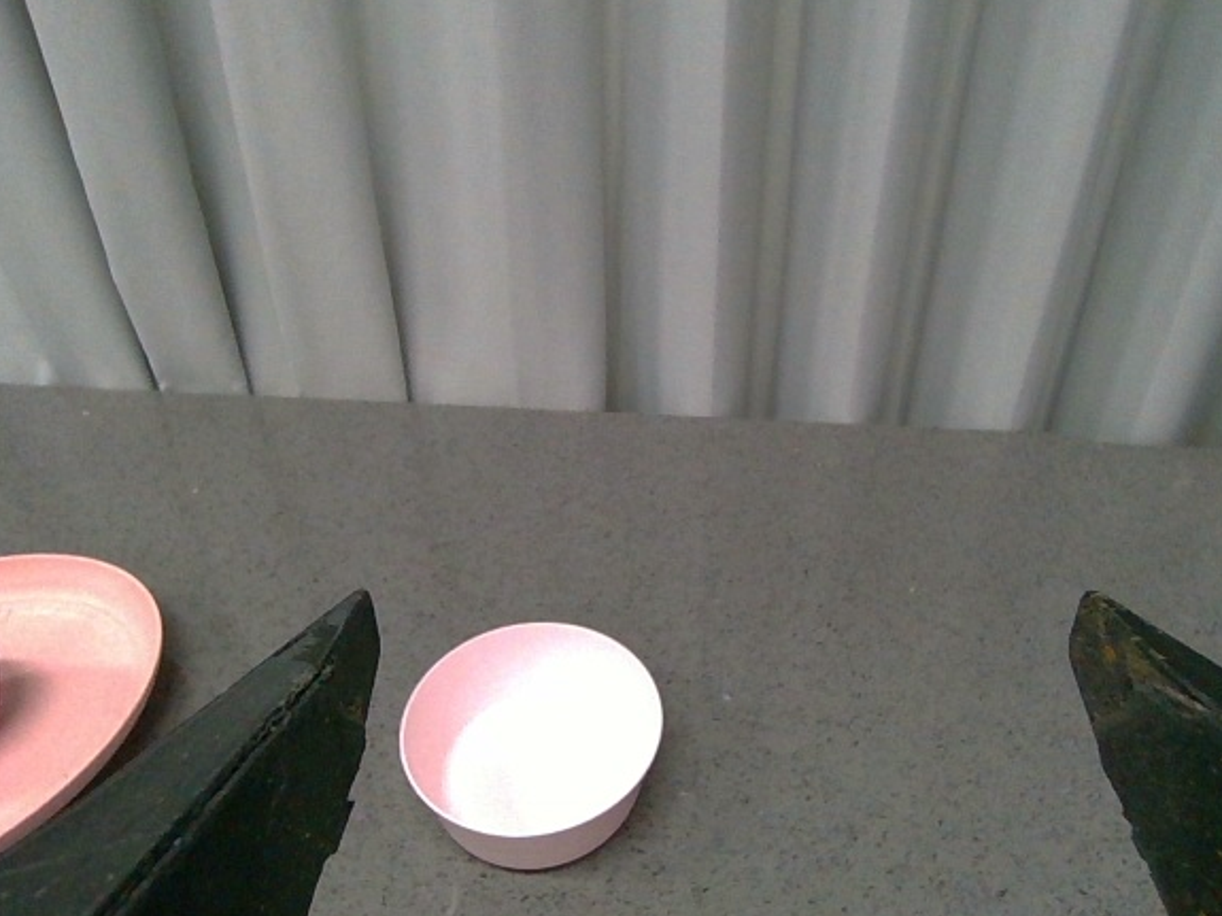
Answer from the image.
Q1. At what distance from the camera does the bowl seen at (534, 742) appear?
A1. Looks like 44.1 centimetres.

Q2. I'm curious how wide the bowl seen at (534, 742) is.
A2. I'd say 11.8 centimetres.

